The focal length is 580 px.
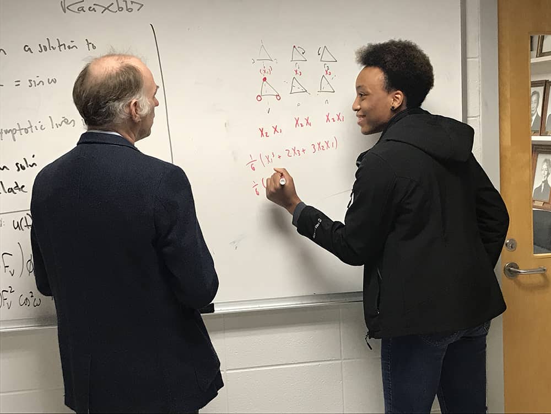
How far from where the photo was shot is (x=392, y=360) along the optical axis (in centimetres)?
172

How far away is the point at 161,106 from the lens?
6.01 ft

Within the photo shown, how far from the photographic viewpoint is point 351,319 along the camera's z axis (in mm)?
2021

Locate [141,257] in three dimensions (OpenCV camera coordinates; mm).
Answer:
(-307, 116, 1326)

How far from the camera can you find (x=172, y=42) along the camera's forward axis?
1817 mm

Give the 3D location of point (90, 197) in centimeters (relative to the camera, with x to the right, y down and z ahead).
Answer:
(-42, -2, 130)

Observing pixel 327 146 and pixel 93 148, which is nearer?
pixel 93 148

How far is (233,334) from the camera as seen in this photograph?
1.96 meters

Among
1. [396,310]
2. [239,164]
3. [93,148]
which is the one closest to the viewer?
[93,148]

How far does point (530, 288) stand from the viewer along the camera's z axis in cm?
210

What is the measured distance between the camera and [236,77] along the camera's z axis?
186 cm

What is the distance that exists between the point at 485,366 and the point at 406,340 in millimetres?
358

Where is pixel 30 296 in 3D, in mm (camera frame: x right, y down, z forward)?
(-783, 286, 1839)

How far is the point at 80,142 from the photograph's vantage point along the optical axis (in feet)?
4.44

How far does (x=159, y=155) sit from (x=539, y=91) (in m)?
1.35

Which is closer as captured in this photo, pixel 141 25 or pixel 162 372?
pixel 162 372

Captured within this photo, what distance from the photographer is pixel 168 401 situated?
1423mm

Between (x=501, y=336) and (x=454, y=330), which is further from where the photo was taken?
(x=501, y=336)

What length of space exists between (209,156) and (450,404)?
3.70 ft

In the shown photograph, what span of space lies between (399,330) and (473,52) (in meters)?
1.02

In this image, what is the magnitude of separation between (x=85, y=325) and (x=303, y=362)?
0.88m

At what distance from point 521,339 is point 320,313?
2.50 feet

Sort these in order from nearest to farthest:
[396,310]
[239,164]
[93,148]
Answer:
[93,148]
[396,310]
[239,164]
